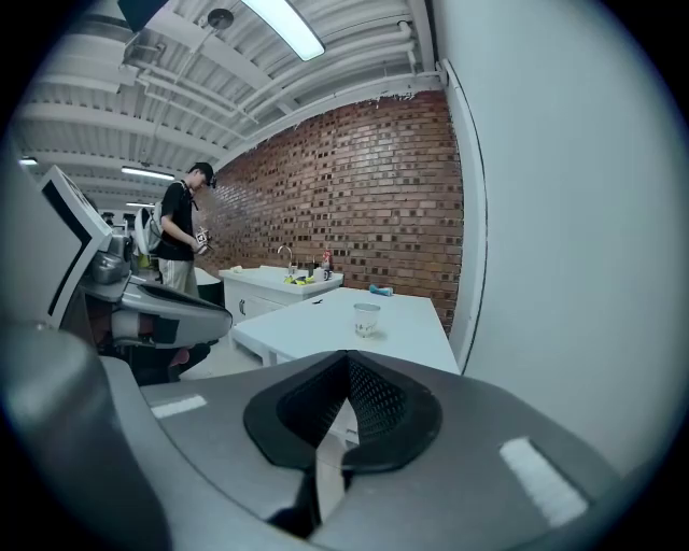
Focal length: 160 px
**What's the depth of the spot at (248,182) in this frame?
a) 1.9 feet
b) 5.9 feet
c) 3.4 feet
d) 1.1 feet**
b) 5.9 feet

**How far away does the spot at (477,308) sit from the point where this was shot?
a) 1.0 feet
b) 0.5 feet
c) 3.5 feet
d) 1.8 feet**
d) 1.8 feet

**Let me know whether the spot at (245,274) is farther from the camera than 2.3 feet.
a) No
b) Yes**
b) Yes

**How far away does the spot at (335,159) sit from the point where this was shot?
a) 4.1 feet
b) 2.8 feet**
a) 4.1 feet

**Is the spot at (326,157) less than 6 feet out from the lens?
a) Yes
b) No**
a) Yes

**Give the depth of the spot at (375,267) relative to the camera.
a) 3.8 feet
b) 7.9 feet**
a) 3.8 feet

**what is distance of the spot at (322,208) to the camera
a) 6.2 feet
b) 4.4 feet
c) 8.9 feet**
b) 4.4 feet

